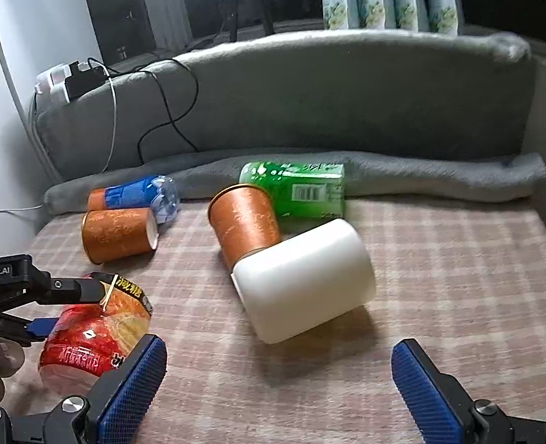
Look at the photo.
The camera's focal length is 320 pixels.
<question>What distance separates pixel (494,49) from the camera?</question>
<answer>Roughly 282 millimetres</answer>
<question>When you look at this photo, can you tell me which of the two, pixel (19,172) or pixel (318,51), is positioned farther away from the camera that took it?</question>
<answer>Pixel (19,172)</answer>
<question>Quick one: pixel (412,191) nearer the lens than pixel (516,369)? Reply YES or NO.</question>
<answer>NO</answer>
<question>How far away does pixel (388,6) sit from the point where this was shot?</question>
<answer>Roughly 421 millimetres</answer>
